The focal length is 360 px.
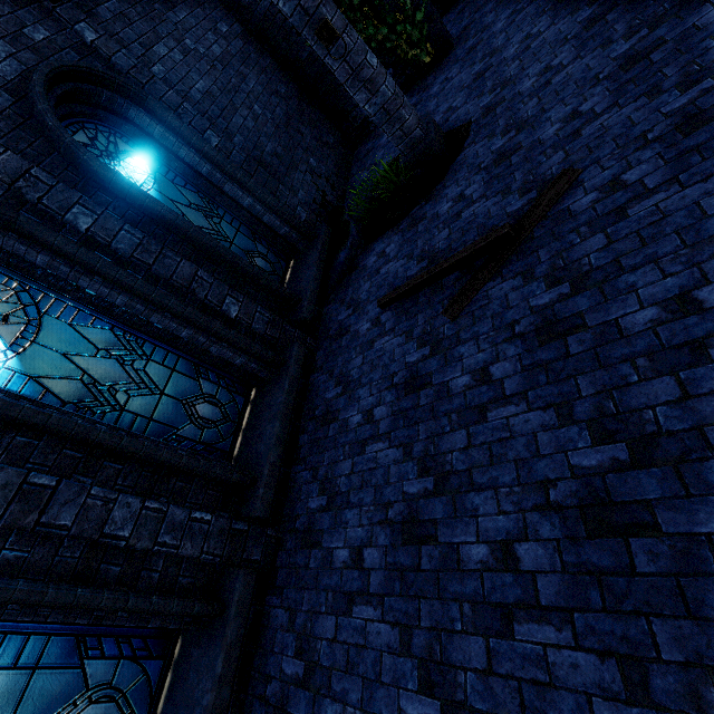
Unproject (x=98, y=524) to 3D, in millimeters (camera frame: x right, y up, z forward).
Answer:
(-2367, -1539, 3271)

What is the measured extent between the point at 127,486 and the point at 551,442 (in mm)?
3920

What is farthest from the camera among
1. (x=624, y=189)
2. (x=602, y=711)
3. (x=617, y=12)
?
(x=617, y=12)

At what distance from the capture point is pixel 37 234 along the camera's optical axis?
364 cm

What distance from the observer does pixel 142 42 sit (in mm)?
5910

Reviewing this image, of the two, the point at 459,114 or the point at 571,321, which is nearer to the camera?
the point at 571,321

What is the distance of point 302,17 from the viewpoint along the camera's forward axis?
4.66m

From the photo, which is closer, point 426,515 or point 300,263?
point 426,515

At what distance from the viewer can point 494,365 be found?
3.34 meters

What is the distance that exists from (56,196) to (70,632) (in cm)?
444

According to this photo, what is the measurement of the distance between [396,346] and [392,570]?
2472 mm

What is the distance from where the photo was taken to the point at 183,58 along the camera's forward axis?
21.3ft

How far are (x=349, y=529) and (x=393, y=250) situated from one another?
4.15 meters

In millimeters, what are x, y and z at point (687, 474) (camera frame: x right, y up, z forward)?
(1886, -671, 2035)

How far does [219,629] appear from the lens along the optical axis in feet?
11.4

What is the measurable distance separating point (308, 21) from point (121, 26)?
3.42 metres

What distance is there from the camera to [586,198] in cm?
347

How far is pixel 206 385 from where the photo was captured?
4.97 metres

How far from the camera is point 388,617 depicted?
2.94 metres

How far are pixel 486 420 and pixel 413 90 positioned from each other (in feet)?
30.2

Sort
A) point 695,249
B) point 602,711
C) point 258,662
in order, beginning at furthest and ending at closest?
point 258,662 → point 695,249 → point 602,711

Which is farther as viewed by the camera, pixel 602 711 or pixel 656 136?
pixel 656 136

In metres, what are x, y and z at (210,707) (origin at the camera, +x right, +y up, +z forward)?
(-1.28, -3.06, 3.12)
